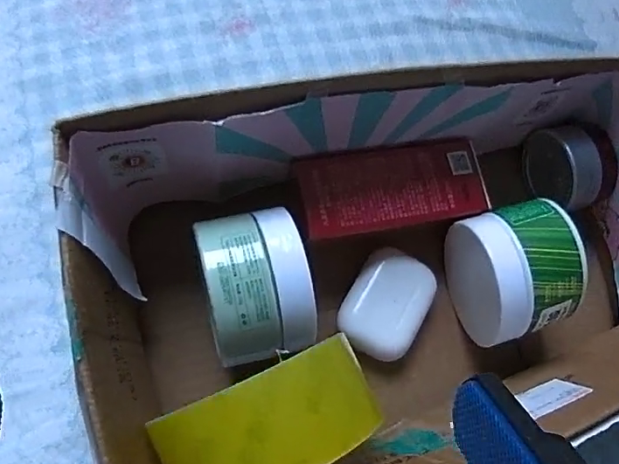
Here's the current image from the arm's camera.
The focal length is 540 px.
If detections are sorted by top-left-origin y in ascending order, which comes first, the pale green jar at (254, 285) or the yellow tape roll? the pale green jar
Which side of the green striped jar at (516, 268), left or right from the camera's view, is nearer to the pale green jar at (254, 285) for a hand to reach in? left
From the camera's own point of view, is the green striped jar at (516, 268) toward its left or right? right
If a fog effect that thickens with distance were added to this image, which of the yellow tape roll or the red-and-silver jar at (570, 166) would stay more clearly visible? the yellow tape roll
